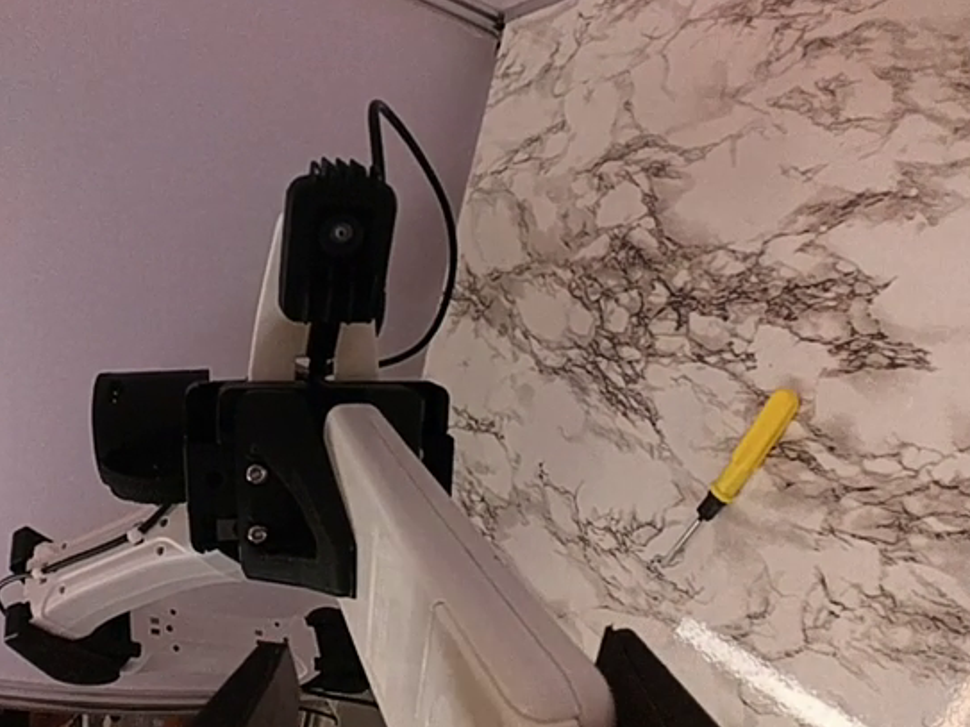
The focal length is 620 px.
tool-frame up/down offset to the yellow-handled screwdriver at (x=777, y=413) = down by 9 cm
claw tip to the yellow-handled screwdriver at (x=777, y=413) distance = 31 cm
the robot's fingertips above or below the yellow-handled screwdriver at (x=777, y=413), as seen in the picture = below
